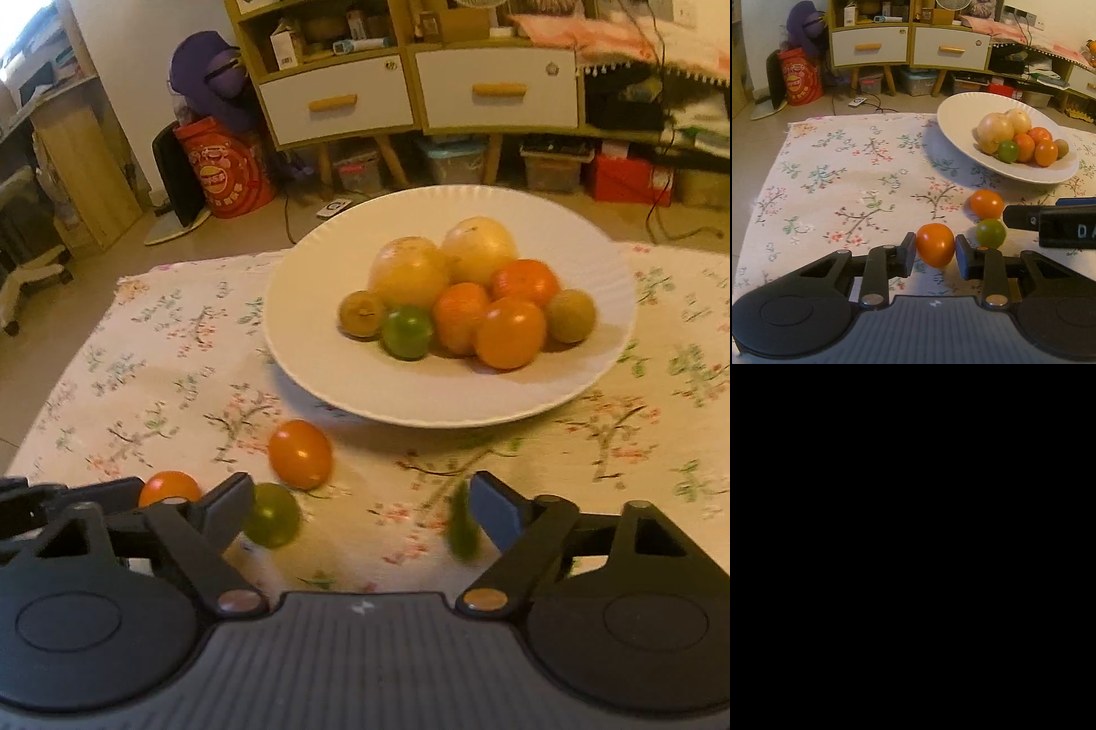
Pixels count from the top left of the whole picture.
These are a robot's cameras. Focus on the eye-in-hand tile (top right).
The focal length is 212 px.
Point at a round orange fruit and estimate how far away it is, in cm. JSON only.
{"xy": [935, 245], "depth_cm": 14.4}
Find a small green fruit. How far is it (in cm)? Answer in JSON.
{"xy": [990, 233], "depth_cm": 18.1}
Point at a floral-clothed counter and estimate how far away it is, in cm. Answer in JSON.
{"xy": [843, 180], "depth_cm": 22.1}
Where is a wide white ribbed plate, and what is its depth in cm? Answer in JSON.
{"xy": [959, 109], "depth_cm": 29.5}
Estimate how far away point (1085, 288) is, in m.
0.055
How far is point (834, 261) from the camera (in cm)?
8.5
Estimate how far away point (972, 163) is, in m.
0.266
